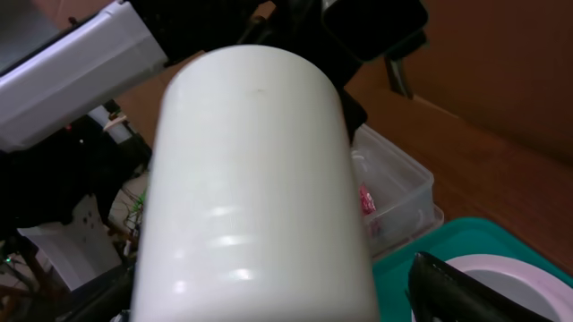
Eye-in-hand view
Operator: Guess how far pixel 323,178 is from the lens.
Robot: Approx. 72 millimeters.
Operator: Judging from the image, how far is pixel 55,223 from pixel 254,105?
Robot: Approx. 335 millimeters.
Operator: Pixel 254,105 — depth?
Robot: Approx. 75 millimeters.
